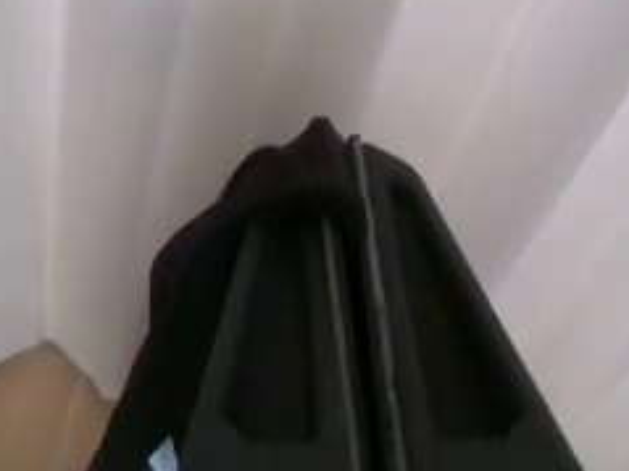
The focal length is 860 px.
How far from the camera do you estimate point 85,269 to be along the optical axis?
99.9 cm

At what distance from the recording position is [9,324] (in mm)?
1102

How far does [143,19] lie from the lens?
0.685 metres

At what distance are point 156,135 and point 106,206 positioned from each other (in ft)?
0.529

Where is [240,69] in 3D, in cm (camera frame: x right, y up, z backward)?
(-6.4, 14.3, -73.8)

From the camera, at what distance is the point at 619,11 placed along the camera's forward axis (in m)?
0.642

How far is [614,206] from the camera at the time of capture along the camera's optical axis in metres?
0.798

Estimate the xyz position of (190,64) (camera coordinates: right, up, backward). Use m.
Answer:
(-0.101, 0.140, -0.694)

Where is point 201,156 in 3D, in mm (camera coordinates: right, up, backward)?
(-107, 75, -809)

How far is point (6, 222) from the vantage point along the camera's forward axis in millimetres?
942

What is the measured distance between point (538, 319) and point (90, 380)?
0.620 meters

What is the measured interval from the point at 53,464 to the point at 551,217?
0.711m

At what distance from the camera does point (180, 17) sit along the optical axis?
0.654m

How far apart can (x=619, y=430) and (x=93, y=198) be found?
706mm

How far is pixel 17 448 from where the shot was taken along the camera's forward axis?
3.662 ft

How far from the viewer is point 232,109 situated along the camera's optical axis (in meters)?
0.777

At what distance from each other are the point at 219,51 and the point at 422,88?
172 mm
